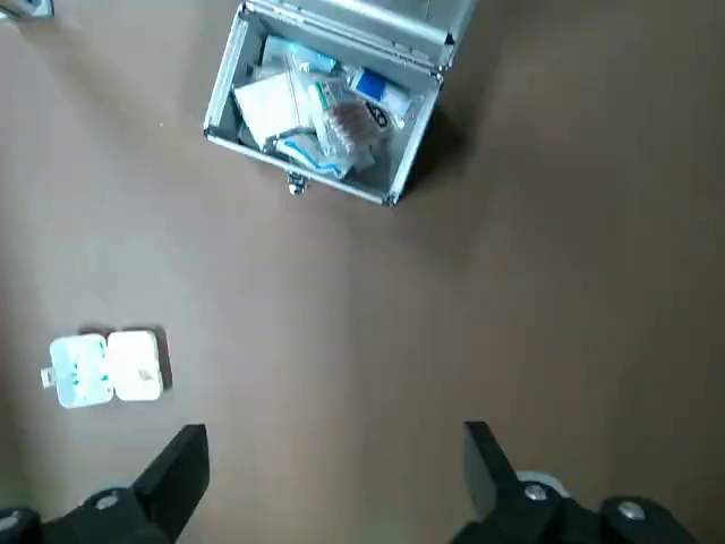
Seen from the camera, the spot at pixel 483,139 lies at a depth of 61 cm.
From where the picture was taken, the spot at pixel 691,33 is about 58 cm away.
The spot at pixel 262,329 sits 68 cm from the camera.
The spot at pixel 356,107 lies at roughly 58 cm from the camera.
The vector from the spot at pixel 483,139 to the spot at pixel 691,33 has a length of 30 cm.
